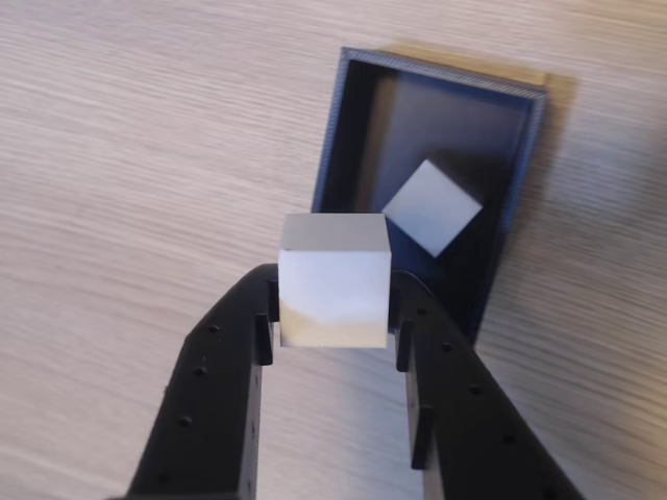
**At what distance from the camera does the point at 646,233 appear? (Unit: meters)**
0.160 meters from the camera.

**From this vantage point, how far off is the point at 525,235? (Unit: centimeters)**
It's roughly 17.5 centimeters from the lens.

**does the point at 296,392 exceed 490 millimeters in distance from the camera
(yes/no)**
No.

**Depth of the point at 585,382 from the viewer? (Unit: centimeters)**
Maybe 17.5 centimeters.

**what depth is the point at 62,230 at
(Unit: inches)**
9.0 inches, roughly.

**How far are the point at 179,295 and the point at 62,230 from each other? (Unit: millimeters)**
~93 millimeters

